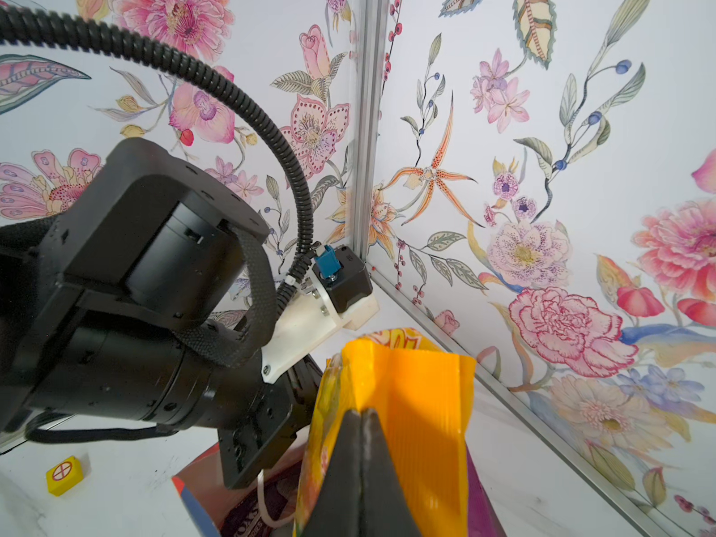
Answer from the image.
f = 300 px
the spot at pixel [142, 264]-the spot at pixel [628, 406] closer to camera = The spot at pixel [142, 264]
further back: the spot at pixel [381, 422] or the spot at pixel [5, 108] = The spot at pixel [5, 108]
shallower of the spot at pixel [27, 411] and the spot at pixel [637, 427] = The spot at pixel [27, 411]
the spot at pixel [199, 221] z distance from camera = 5 in
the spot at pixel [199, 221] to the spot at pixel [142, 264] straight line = 1 in
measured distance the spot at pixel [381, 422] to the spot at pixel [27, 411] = 6 in
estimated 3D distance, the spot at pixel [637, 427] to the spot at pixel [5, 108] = 33 in
